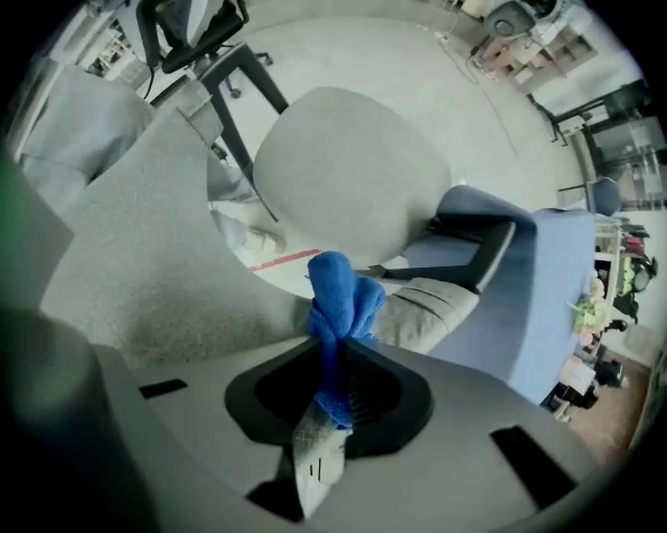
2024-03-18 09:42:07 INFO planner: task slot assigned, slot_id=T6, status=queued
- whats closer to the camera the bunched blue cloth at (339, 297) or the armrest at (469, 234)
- The bunched blue cloth.
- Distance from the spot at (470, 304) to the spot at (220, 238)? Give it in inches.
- 13.3 in.
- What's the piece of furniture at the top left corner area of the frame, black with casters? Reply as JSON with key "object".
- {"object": "office chair"}
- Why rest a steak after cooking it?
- So it keeps its juices
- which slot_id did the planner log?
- Slot T6
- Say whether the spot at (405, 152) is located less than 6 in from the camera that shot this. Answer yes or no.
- No.
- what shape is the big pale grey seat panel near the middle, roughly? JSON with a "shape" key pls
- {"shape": "rounded"}
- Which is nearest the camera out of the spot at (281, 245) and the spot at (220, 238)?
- The spot at (220, 238).
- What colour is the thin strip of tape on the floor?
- The strip on the floor is red.
